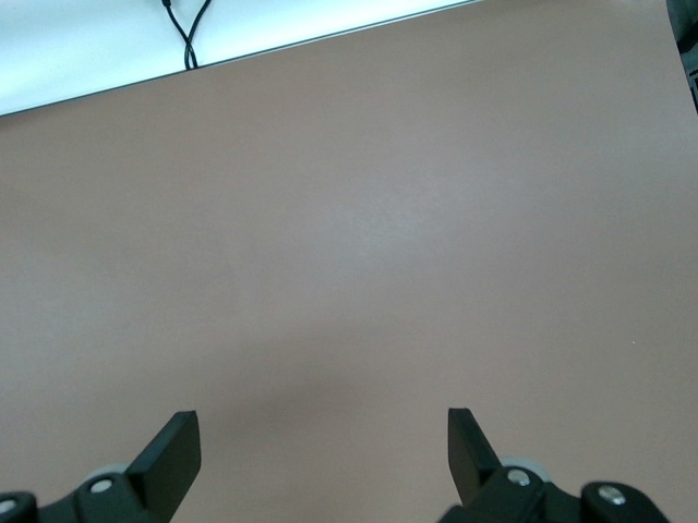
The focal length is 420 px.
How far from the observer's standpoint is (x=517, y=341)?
649mm

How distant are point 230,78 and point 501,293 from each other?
53.7 cm

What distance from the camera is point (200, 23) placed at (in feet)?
2.145

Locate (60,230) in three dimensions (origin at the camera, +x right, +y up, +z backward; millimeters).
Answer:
(-449, 51, -644)

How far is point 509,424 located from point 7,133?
2.946ft

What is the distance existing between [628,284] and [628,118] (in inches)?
10.40

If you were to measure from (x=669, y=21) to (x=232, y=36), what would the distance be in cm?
69.1

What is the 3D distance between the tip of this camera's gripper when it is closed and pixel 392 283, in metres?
0.491

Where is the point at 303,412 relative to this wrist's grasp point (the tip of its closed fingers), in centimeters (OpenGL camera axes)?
(-6.2, -16.8, -47.8)

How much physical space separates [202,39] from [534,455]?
826mm

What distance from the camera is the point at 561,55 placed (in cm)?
66.3

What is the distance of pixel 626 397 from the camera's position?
0.648 meters

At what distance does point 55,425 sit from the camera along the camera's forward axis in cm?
63.5

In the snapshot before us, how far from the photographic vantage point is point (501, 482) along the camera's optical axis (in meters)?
0.103

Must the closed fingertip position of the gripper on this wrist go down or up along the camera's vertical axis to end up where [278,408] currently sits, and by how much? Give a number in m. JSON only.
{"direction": "down", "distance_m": 0.161}

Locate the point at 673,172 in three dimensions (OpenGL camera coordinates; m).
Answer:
(0.508, 0.143, -0.660)

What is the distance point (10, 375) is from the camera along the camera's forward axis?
25.04 inches

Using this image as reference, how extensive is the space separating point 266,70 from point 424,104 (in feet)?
0.829

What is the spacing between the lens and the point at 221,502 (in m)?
0.634

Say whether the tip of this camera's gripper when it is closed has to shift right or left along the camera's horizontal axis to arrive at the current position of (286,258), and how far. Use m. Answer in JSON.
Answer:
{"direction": "left", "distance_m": 0.089}

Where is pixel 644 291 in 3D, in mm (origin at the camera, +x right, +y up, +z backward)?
(457, -44, -654)

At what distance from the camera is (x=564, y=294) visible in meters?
0.652
